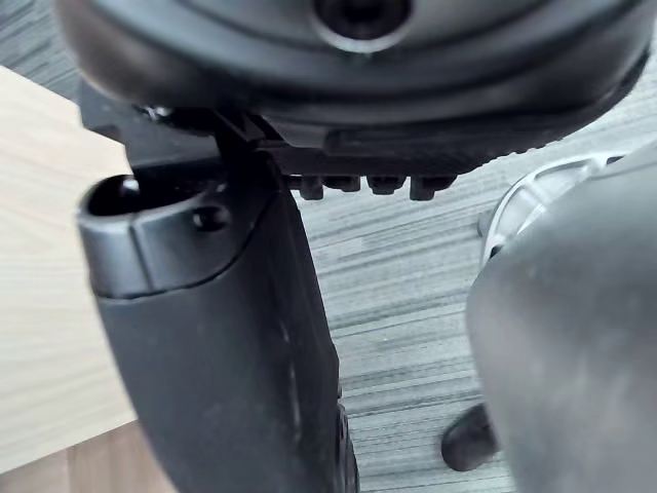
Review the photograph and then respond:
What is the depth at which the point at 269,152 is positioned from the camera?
0.223ft

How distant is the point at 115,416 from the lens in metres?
0.353

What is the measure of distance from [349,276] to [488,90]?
1.644ft

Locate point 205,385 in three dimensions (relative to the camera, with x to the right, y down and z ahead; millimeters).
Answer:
(-26, 27, 63)

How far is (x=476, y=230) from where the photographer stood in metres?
0.496

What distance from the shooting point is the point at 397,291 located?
20.54 inches

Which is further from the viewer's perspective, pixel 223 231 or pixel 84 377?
pixel 84 377

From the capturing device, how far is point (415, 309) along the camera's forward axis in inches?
20.16

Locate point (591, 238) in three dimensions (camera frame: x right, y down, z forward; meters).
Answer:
(0.078, -0.004, 0.094)

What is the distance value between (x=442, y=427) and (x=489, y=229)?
1.056 ft

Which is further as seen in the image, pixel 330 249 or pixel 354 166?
pixel 330 249

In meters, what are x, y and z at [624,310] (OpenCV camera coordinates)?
(0.095, 0.019, 0.101)

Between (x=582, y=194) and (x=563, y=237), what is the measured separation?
0.029 m

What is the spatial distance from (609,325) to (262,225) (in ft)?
0.388

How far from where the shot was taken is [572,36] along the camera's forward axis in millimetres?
45

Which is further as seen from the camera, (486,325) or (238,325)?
(486,325)

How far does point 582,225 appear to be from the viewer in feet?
0.329

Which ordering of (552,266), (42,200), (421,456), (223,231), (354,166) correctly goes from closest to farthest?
(223,231) < (354,166) < (552,266) < (42,200) < (421,456)

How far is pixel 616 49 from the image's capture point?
0.157ft

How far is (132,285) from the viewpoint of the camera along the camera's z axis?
0.055 metres

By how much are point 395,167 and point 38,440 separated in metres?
0.401

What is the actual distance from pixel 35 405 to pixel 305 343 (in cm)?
36.1

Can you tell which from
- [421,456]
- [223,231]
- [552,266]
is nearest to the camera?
[223,231]
